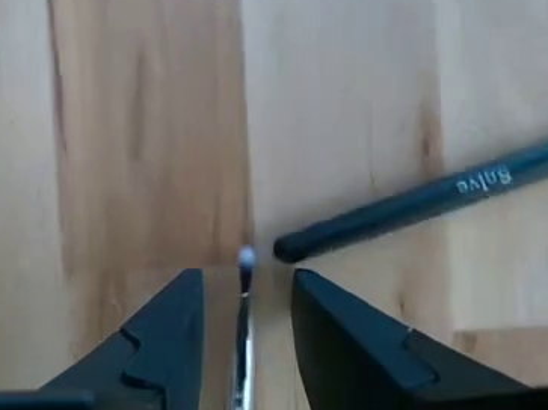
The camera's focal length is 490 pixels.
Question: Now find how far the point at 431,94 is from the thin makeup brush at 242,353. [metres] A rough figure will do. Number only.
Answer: 0.07

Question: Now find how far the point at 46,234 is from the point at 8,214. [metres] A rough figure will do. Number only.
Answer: 0.01

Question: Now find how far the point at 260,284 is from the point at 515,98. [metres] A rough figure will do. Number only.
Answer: 0.07

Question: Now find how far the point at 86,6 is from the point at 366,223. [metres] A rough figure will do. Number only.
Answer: 0.08

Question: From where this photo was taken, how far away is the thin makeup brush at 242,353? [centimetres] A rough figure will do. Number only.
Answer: 11

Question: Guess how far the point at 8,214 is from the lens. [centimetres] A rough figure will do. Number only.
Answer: 10

